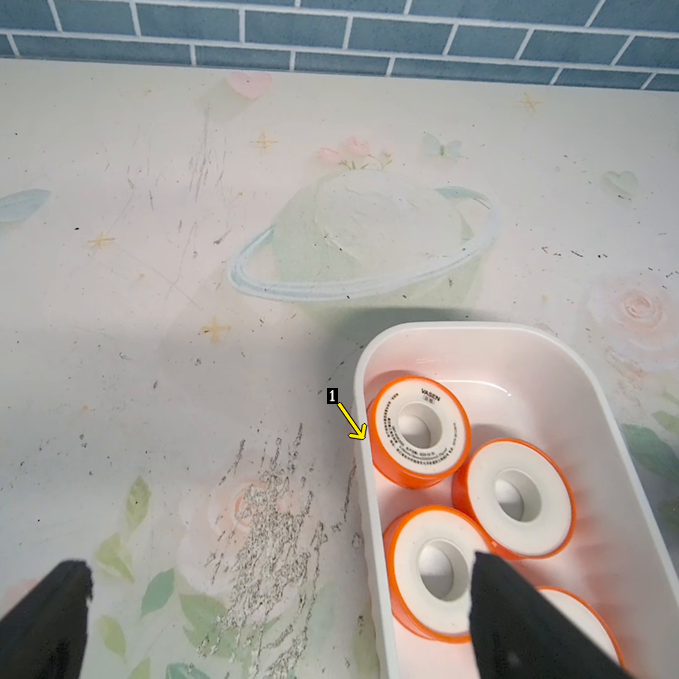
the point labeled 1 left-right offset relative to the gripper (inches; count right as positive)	2
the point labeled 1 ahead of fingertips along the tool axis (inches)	6
